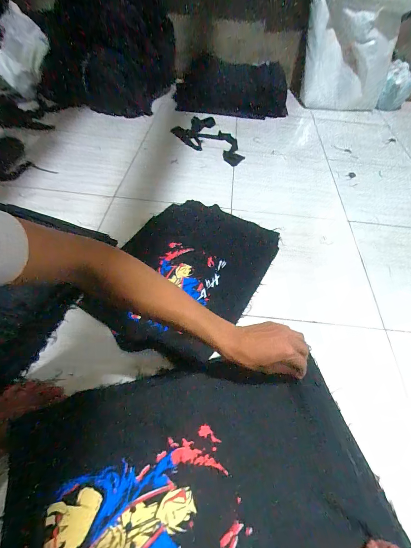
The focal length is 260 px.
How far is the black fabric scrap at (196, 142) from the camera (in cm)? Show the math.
Endpoints: (190, 120), (241, 161)
Actual size: about 28.8 cm
Apparent size = sqrt((241 - 190)^2 + (161 - 120)^2) = 65 px
Distance from the camera = focal length * actual size / apparent size = 260 * 28.8 / 65 = 115.2 cm
